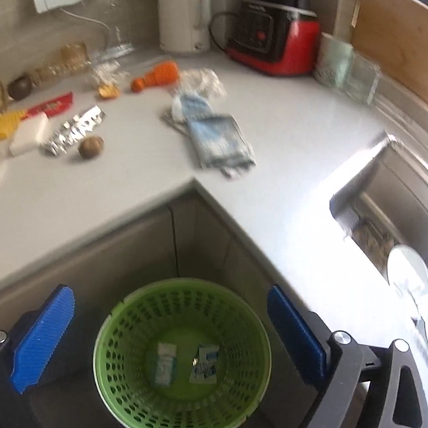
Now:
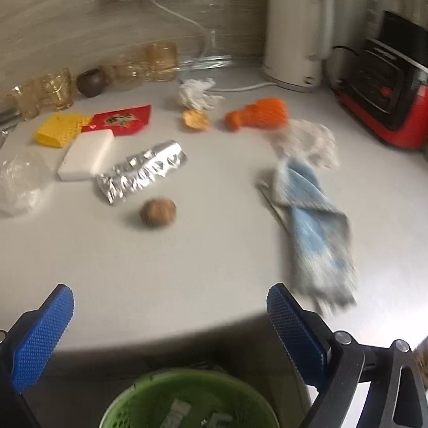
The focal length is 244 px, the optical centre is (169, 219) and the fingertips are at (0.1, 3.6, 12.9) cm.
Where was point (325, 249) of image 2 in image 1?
[220, 138]
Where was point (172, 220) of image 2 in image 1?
[102, 148]
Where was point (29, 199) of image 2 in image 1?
out of view
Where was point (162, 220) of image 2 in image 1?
[94, 149]
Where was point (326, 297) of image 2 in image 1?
[229, 163]
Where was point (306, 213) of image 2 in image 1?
[199, 122]
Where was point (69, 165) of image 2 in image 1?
[17, 142]
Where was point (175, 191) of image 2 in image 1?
[101, 135]
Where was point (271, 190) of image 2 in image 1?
[171, 116]
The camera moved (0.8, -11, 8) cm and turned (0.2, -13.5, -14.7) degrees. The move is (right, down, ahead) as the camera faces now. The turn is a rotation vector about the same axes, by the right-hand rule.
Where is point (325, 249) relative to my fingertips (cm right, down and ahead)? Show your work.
In image 1: (220, 138)
Lens distortion: too large to triangulate
Depth ≈ 20.8 cm
Right of the camera ≈ 15.7 cm
Down from the camera ≈ 3.0 cm
From the fingertips = (right, down, depth) - fingertips = (15.7, 3.0, 20.8) - (0.1, 3.6, 12.9) = (15.6, -0.6, 7.9) cm
Between the fingers? no
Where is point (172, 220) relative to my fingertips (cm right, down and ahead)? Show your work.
In image 1: (102, 148)
Lens distortion: too large to triangulate
Depth ≈ 25.0 cm
Right of the camera = (x - centre x) · depth / focal length = (172 - 169) · 25.0 / 244 = 0.3 cm
Down from the camera = (y - centre y) · depth / focal length = (220 - 219) · 25.0 / 244 = 0.1 cm
From the fingertips = (right, down, depth) - fingertips = (0.3, 0.1, 25.0) - (0.1, 3.6, 12.9) = (0.2, -3.5, 12.1) cm
Between the fingers? no
